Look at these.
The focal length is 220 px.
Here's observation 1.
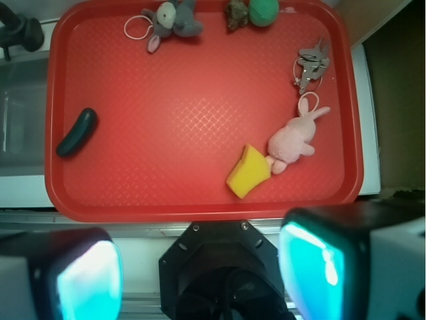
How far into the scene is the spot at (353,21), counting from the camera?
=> 271 mm.
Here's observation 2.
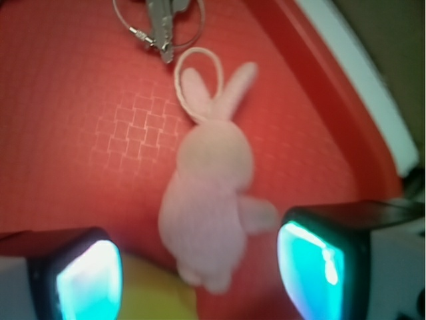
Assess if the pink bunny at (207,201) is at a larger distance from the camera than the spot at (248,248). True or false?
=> False.
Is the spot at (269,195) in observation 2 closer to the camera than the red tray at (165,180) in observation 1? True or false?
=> True.
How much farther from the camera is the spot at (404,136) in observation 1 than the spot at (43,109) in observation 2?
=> 145 mm.
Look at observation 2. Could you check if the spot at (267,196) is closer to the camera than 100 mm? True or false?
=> False.
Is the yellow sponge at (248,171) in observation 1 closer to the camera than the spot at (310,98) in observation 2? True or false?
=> False.
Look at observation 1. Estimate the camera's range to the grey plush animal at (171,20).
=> 268 mm.
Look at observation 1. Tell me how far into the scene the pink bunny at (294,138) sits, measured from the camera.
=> 253 mm.
